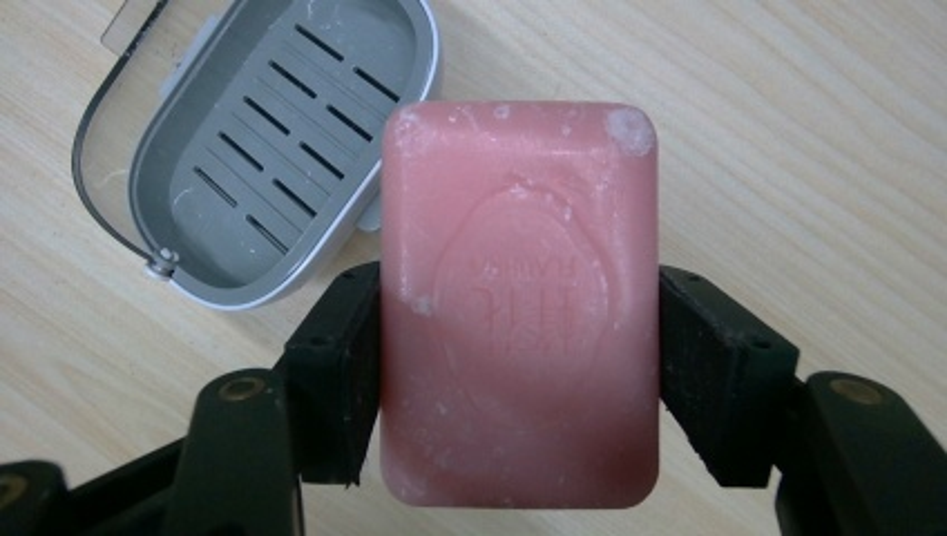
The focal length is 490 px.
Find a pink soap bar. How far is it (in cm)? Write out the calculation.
Pixel: (521, 179)
Opposite edges: (520, 103), (520, 505)
Span in pixels = 505 − 103 = 402 px
Physical span ≈ 7.1 cm
Distance from the camera = focal length × physical span ÷ span in pixels = 490 × 7.1 ÷ 402 = 8.7 cm
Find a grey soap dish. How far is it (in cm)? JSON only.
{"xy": [255, 88], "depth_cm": 18.3}
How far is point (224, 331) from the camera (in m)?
0.217
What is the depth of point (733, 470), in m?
0.074
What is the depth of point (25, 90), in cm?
21.0
